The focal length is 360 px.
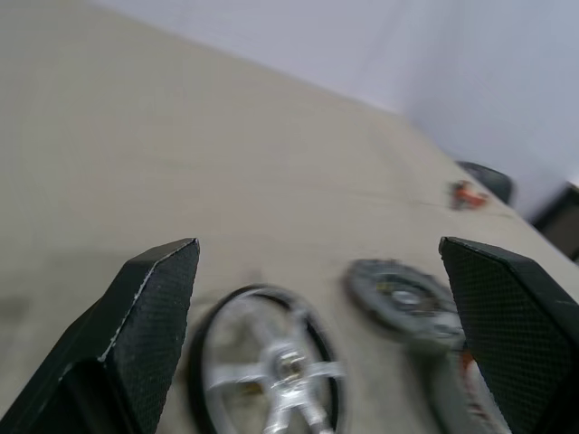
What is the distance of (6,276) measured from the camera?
6.46 inches

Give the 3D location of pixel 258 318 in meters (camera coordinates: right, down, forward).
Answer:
(-0.016, 0.048, 0.170)

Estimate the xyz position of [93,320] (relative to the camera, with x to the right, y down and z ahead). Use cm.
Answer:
(-3.4, 1.8, 6.0)

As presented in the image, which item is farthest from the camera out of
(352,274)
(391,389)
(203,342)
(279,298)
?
(352,274)

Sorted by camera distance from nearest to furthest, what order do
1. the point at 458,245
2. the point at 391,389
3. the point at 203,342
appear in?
the point at 458,245 → the point at 203,342 → the point at 391,389

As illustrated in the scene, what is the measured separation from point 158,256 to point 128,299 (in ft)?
0.057

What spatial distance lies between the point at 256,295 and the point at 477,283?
0.363ft

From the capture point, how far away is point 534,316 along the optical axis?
65mm

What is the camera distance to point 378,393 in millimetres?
212

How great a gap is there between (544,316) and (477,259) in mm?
23

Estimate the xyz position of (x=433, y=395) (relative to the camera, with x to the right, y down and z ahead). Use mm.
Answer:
(87, 110, 219)

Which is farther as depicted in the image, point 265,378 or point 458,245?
point 265,378

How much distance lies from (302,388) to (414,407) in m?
0.101

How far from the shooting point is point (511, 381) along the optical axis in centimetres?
7.1

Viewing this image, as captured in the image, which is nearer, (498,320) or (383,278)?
(498,320)

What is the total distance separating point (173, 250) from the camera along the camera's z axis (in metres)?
0.086

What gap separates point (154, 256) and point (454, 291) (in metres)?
0.078

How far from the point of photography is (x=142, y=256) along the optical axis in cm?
8.1

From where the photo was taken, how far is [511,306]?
7.1cm

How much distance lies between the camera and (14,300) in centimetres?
15.8

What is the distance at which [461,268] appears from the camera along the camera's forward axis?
0.092 metres

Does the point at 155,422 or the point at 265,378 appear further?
the point at 265,378
